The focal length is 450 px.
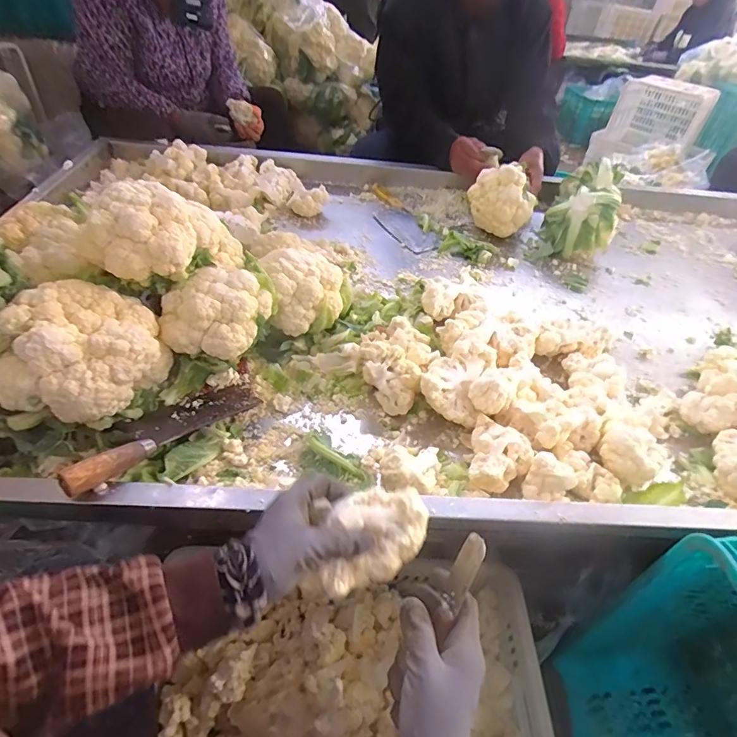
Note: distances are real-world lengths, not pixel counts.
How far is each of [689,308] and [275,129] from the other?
5.542ft

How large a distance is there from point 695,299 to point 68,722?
4.289ft

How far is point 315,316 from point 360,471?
0.282 m

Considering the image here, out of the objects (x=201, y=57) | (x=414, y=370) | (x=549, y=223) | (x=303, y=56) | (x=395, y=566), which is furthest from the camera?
(x=303, y=56)

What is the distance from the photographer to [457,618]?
0.379 metres

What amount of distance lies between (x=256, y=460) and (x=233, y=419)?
87 mm

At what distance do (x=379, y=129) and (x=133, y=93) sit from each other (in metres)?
0.701

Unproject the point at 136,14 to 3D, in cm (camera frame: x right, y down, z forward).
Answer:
(-50.4, -77.0, 98.6)

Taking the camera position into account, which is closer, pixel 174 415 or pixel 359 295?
pixel 174 415

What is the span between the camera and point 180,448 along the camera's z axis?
620 mm

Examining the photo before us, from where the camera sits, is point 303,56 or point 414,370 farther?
point 303,56

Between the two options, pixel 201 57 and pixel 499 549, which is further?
pixel 201 57

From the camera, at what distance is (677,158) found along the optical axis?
2004 mm

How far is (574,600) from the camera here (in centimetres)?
74.3

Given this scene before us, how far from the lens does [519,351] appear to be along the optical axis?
0.805m

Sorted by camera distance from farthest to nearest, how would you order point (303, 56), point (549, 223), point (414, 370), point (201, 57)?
point (303, 56)
point (201, 57)
point (549, 223)
point (414, 370)

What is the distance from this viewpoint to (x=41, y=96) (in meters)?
1.488

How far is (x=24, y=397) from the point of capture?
1.804ft

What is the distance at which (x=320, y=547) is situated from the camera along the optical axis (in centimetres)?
37.9

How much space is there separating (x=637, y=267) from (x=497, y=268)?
0.388 metres

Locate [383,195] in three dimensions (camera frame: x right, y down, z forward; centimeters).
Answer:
(4.2, -47.0, 123.2)

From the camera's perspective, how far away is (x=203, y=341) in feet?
2.111

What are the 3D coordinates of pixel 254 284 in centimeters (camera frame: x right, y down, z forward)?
(-16.9, -12.4, 67.1)
